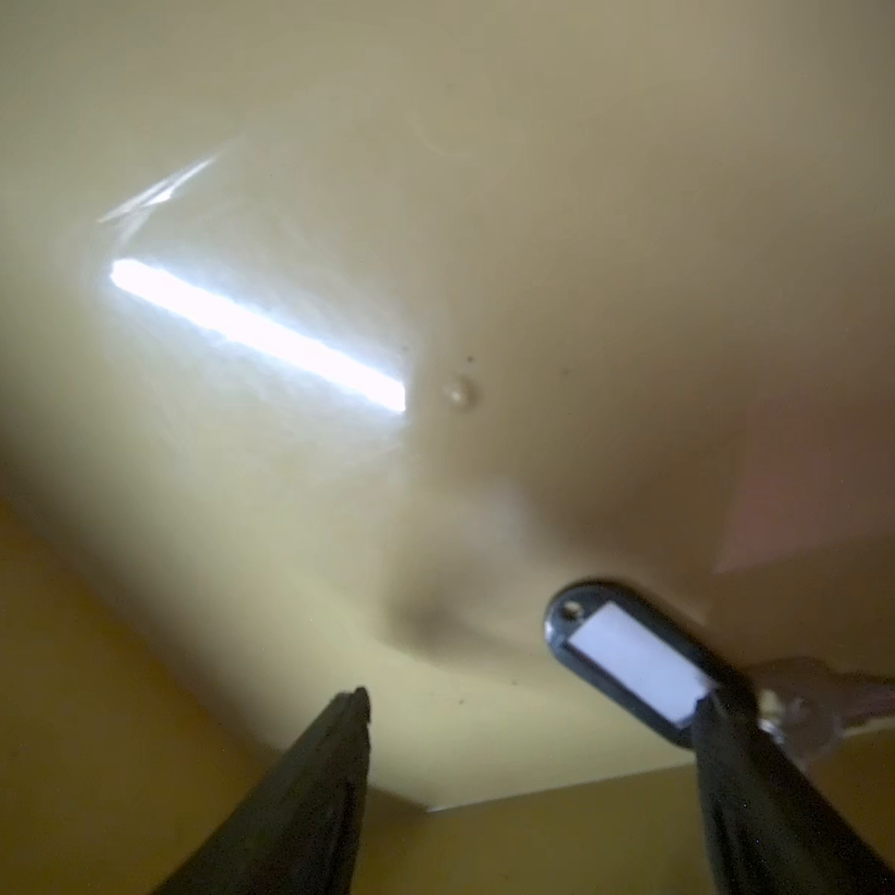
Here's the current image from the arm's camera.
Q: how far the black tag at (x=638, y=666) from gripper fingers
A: Estimated at 24 millimetres.
